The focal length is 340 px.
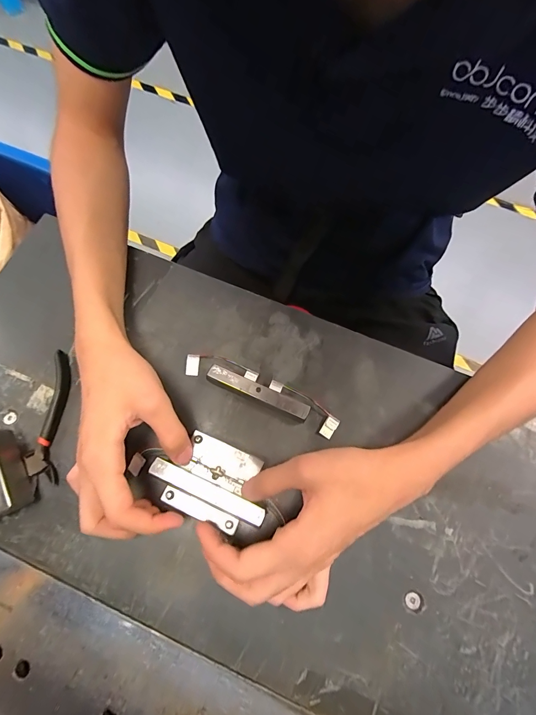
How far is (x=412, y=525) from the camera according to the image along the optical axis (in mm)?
289

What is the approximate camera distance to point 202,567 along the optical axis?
0.901 ft

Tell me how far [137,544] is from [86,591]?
0.048 meters

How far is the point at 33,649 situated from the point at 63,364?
0.738 feet

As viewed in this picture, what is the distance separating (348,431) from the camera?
1.027ft

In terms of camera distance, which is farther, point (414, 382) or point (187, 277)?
point (187, 277)

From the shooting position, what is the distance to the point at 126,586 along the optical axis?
272 millimetres

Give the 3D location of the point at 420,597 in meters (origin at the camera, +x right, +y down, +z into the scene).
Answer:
(0.122, 0.191, 0.273)

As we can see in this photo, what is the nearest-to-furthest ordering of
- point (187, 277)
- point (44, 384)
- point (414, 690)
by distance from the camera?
point (414, 690)
point (44, 384)
point (187, 277)

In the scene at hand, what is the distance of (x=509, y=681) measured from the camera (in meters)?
0.255

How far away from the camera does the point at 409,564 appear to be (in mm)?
280

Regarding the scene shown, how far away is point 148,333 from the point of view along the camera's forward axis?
0.340 metres

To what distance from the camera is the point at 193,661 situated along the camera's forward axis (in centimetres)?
25.6

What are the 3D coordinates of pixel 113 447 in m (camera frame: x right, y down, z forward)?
(-0.109, 0.064, 0.242)

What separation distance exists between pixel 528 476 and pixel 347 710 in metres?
0.236

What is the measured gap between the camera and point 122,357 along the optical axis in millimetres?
261

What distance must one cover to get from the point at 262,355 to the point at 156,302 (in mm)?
125

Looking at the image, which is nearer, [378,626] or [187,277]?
[378,626]

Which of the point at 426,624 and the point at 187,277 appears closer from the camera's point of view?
the point at 426,624

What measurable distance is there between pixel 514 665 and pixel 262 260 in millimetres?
472

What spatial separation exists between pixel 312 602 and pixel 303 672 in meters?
0.050

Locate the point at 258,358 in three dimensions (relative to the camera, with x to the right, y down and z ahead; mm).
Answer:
(-9, 1, 334)

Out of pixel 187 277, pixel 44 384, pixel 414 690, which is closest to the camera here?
pixel 414 690
